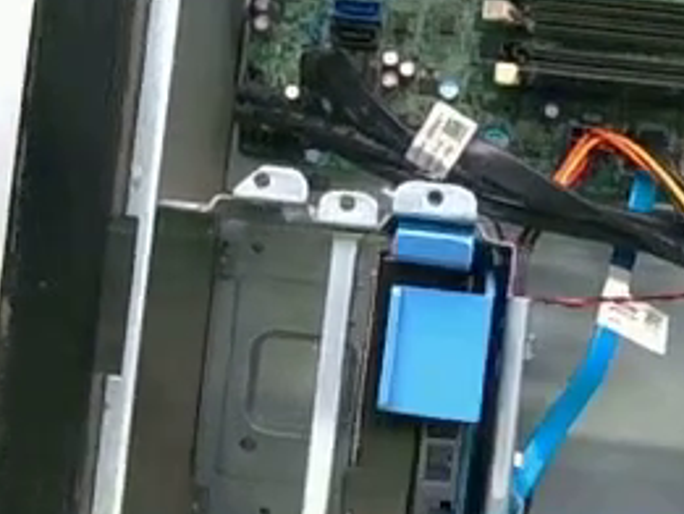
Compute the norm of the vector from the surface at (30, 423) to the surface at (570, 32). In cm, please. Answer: Looks like 21.2 cm.
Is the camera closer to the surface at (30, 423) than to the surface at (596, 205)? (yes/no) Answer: yes
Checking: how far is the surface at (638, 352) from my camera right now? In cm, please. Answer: 35.8 cm or so.
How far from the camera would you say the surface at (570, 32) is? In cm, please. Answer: Its depth is about 33.6 cm.
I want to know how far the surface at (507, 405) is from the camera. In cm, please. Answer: Looks like 22.4 cm.
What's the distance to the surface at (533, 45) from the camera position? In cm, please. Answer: 33.8 cm or so.
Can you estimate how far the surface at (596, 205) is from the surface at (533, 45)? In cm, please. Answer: It's about 7.1 cm.
